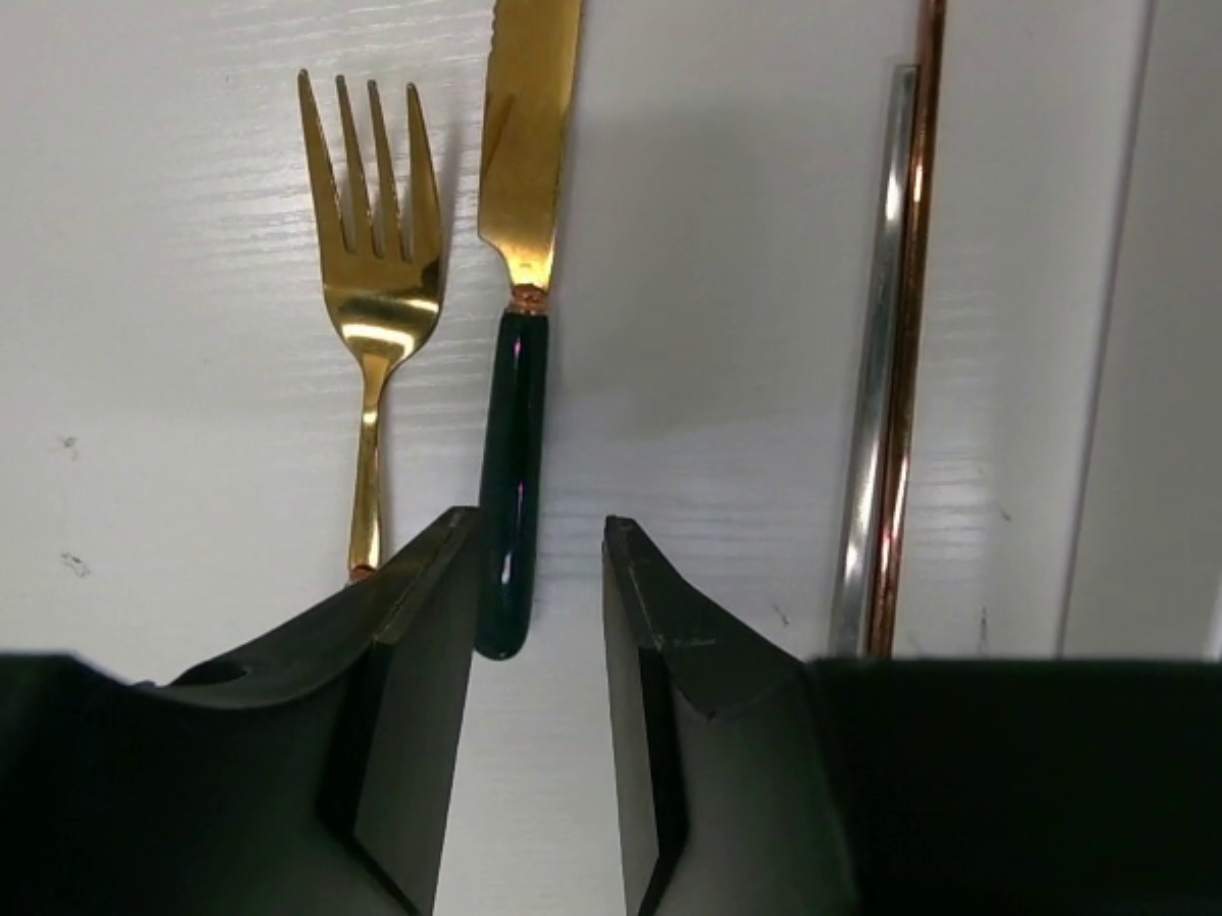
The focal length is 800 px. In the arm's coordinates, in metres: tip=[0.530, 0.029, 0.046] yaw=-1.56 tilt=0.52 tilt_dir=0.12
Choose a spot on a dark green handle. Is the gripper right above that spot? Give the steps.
Dark green handle: at (513, 447)
Where the gripper would land: (547, 483)
Gap right in the picture ≈ -0.007 m
Gap up in the picture ≈ 0.009 m
Picture right, in the arm's axes = (cos(yaw), sin(yaw)) = (cos(-1.56), sin(-1.56)) = (0.011, -1.000)
Picture up, in the arm's axes = (-sin(yaw), cos(yaw)) = (1.000, 0.011)
Move = gap right × picture right + gap up × picture up = -0.007 × (0.011, -1.000) + 0.009 × (1.000, 0.011) = (0.009, 0.007) m
Target = tip + move = (0.530, 0.029) + (0.009, 0.007) = (0.539, 0.036) m
Distance to move = √(0.009² + 0.007²) = 0.011 m
Lined up (within 0.02 m)? 0.011 < 0.02, so yes
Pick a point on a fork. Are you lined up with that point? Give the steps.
Fork: at (386, 280)
Where the gripper would land: (547, 483)
Gap right in the picture ≈ -0.031 m
Gap up in the picture ≈ 0.042 m
Picture right, in the arm's axes = (cos(yaw), sin(yaw)) = (cos(-1.56), sin(-1.56)) = (0.011, -1.000)
Picture up, in the arm's axes = (-sin(yaw), cos(yaw)) = (1.000, 0.011)
Move = gap right × picture right + gap up × picture up = -0.031 × (0.011, -1.000) + 0.042 × (1.000, 0.011) = (0.042, 0.031) m
Target = tip + move = (0.530, 0.029) + (0.042, 0.031) = (0.572, 0.060) m
Distance to move = √(0.042² + 0.031²) = 0.052 m
Lined up (within 0.02 m)? 0.052 ≥ 0.02, so no
